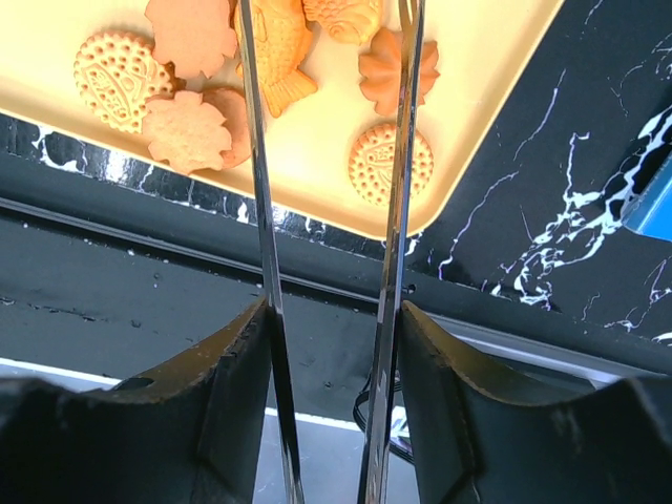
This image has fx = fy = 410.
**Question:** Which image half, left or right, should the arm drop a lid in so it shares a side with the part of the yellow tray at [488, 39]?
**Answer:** right

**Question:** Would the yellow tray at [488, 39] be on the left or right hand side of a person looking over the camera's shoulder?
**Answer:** right

